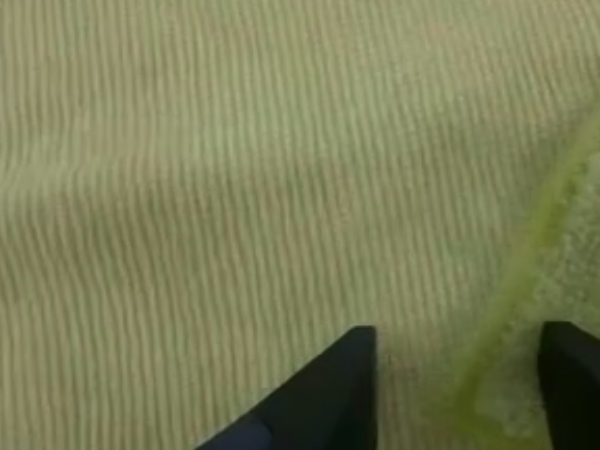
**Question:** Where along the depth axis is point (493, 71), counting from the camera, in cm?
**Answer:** 12.1 cm

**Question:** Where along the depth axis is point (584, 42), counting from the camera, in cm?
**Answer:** 12.0 cm

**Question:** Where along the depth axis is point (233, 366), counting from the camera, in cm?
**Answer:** 11.5 cm

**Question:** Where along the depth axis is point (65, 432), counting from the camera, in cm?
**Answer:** 11.6 cm

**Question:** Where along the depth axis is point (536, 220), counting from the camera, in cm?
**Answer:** 11.2 cm

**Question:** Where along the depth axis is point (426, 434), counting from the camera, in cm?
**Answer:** 10.7 cm

